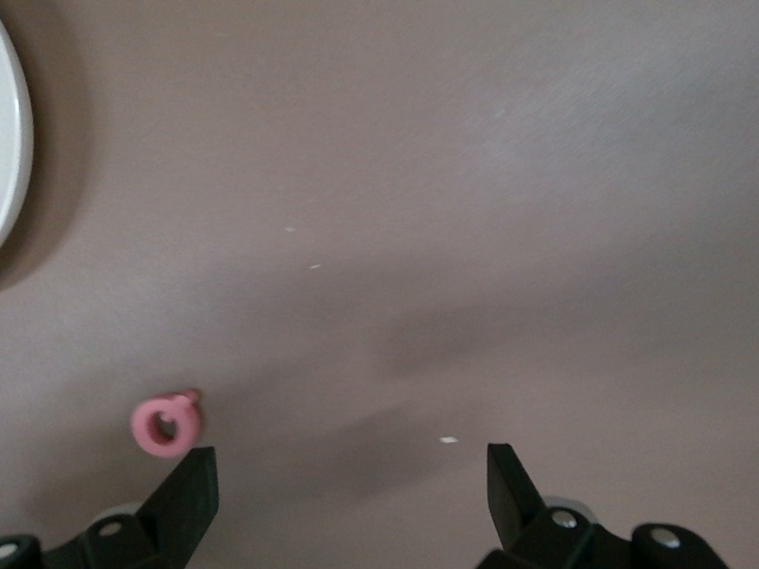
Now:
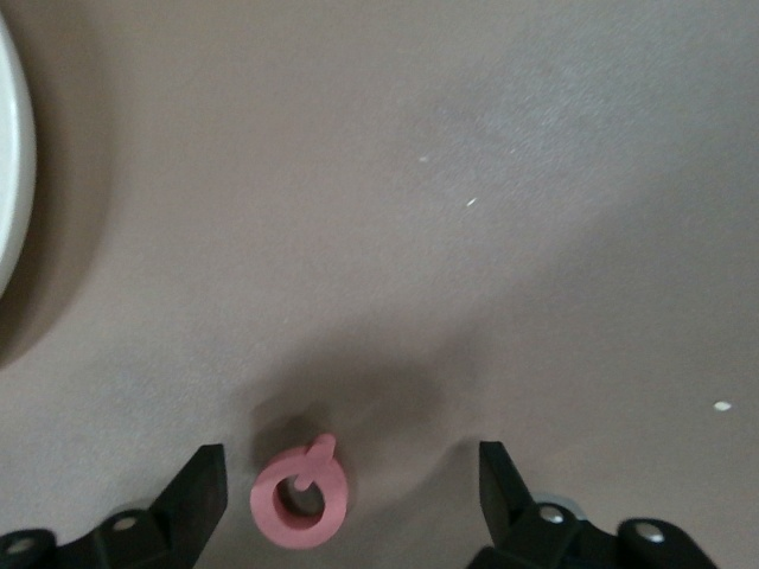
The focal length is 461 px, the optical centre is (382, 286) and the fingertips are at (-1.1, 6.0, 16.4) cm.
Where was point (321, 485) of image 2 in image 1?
[178, 421]
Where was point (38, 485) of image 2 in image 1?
[3, 374]
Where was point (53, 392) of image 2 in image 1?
[22, 318]
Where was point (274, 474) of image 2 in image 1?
[150, 408]
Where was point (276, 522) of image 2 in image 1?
[146, 436]
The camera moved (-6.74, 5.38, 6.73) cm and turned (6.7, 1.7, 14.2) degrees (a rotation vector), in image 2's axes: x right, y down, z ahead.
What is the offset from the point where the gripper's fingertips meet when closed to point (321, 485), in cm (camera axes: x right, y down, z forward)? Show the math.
Same point in image 1: (178, 421)
Lens distortion: small
With the camera's turn undone = (178, 421) rotated by (-6.7, -1.7, -14.2) degrees = (200, 535)
Shift in x = 200 - 321 = -121 px
Pixels from centre = 200 - 382 = -182 px
Depth = (focal length × move right - pixels from centre × move ahead) / shift = (461 × (-6.74) - (-182) × 6.73) / (-121) = (-3107.14 - (-1224.86)) / (-121) = -1882.28 / (-121) = 15.6 cm
Right of the camera = (x - centre x) × depth / focal length = (321 - 382) × 15.6 / 461 = -2.1 cm
Down from the camera = (y - centre y) × depth / focal length = (485 - 286) × 15.6 / 461 = 6.7 cm
From the fingertips = (right, down, depth) - fingertips = (-2.1, 6.7, 15.6) - (-1.1, 6.0, 16.4) = (-1.0, 0.7, -0.8) cm
If I closed now, would that point be between the fingertips? yes
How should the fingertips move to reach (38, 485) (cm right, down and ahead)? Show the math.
Same point in image 1: (3, 374)
Lens distortion: small
With the camera's turn undone = (3, 374) rotated by (-6.7, -1.7, -14.2) degrees = (5, 534)
Shift in y = 534 - 485 = 49 px
Pixels from centre = 534 - 286 = 248 px
Depth = (focal length × move down - pixels from centre × move ahead) / shift = (461 × 5.38 - 248 × 6.73) / 49 = (2480.18 - 1669.04) / 49 = 811.14 / 49 = 16.6 cm
Right of the camera ≈ -12.6 cm
Down from the camera ≈ 7.2 cm
From the fingertips = (right, down, depth) - fingertips = (-12.6, 7.2, 16.6) - (-1.1, 6.0, 16.4) = (-11.5, 1.2, 0.2) cm
If I closed now, would that point be between the fingertips? no
